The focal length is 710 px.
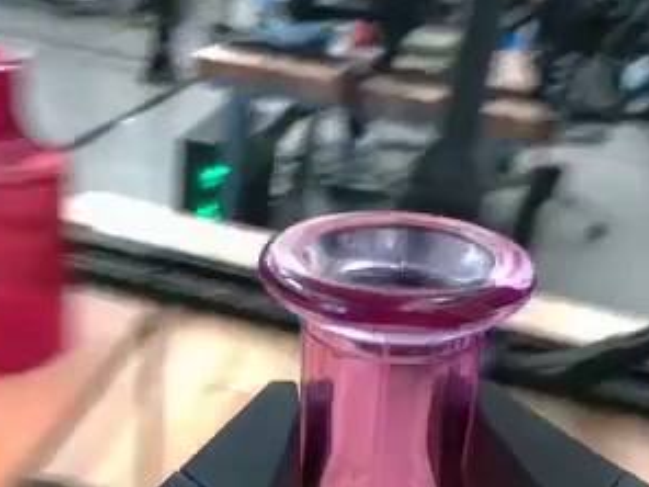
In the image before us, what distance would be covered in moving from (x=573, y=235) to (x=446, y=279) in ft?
11.150

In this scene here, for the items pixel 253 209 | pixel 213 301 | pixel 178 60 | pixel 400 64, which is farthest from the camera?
pixel 178 60

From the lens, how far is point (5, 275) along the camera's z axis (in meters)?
0.277

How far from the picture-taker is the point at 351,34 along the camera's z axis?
1.786m

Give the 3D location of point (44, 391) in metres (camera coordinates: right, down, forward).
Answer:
(-0.117, 0.062, 0.293)

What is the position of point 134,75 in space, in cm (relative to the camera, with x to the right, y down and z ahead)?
(-118.7, -104.4, 452.2)

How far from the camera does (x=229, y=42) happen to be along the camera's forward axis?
5.733ft

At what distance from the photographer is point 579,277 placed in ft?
9.565

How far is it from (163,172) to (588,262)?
192.9 centimetres

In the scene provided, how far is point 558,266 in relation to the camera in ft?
9.768

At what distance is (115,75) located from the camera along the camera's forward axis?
14.635ft

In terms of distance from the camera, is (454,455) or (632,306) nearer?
(454,455)

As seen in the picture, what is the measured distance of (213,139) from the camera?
2.227 metres

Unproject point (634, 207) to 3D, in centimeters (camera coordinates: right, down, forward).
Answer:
(164.4, -18.8, 377.4)

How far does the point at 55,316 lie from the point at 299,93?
4.552ft

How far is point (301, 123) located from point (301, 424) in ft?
7.949

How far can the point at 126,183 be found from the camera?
3111 millimetres

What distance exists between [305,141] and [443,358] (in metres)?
2.488

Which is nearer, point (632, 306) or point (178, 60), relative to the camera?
point (632, 306)

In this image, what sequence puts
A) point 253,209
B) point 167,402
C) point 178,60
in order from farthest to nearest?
point 178,60, point 253,209, point 167,402

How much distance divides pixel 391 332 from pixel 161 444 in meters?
0.432

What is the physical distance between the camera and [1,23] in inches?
192.58

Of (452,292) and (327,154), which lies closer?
(452,292)
